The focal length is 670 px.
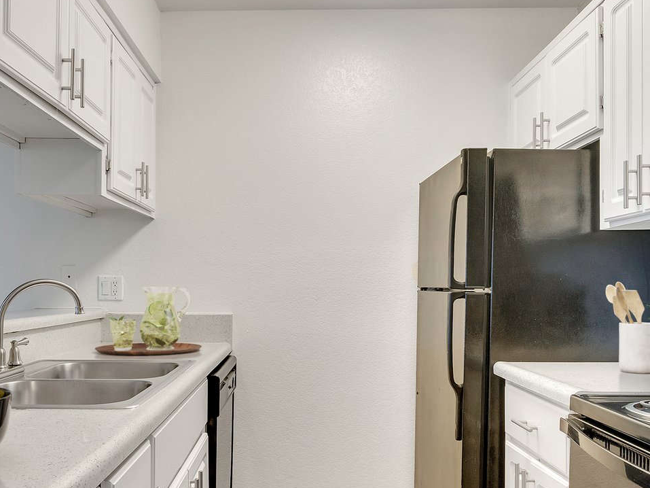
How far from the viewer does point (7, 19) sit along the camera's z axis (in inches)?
60.8

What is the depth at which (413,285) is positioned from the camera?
10.3 ft

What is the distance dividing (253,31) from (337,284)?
1.24m

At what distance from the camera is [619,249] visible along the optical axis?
7.83 ft

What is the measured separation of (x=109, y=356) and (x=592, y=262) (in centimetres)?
173

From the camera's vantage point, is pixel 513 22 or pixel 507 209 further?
pixel 513 22

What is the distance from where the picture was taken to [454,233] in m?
2.44

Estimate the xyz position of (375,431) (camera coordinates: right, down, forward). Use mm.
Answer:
(234, 885, 3100)

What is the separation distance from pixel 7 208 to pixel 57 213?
8.4 inches

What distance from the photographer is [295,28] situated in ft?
10.6

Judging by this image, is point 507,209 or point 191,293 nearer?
point 507,209

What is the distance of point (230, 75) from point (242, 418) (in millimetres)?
1603

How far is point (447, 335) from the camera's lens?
2.46 meters

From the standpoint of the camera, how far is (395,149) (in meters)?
3.20

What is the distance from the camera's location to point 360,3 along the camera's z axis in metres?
3.17

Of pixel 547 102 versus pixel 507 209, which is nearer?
pixel 507 209

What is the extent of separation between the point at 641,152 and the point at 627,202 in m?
0.16

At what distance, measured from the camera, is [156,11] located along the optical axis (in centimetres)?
312

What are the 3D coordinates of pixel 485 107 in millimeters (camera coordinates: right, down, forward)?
(728, -615, 3236)

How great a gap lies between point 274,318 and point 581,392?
1.67 metres

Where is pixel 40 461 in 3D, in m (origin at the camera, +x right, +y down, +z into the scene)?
(-0.41, 0.31, 0.91)
